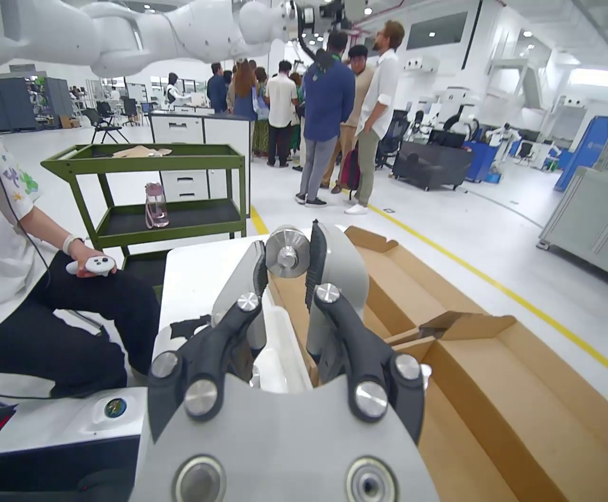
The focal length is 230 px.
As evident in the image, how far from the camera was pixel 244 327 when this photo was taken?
0.270ft

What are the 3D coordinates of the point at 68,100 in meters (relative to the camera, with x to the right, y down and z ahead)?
(-4.150, -2.599, 3.849)

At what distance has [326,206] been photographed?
2495mm

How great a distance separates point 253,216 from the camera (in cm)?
220.8

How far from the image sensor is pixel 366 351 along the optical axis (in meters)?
0.069

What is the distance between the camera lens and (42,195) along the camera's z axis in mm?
2112

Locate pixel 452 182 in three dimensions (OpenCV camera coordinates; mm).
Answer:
(2293, -866, 3197)

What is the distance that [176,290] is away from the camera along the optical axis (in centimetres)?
53.4

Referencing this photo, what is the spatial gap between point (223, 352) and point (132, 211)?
137.3 cm

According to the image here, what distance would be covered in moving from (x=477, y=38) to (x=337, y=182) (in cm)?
396.1

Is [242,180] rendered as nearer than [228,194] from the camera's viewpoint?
Yes

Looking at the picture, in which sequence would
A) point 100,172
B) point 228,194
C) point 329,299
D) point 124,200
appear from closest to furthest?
point 329,299 → point 100,172 → point 228,194 → point 124,200

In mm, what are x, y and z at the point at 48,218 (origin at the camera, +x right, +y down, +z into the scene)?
(-689, -66, 601)

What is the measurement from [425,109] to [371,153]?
274.5 cm

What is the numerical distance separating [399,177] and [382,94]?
220.4 cm

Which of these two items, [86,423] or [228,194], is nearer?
[86,423]

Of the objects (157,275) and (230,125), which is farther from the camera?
(230,125)

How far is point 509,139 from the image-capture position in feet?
11.937

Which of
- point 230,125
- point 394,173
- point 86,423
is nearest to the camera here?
point 86,423

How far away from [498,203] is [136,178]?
4652mm

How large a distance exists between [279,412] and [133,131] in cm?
534.1

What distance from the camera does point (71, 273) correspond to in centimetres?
58.9

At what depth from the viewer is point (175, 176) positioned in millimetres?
1747
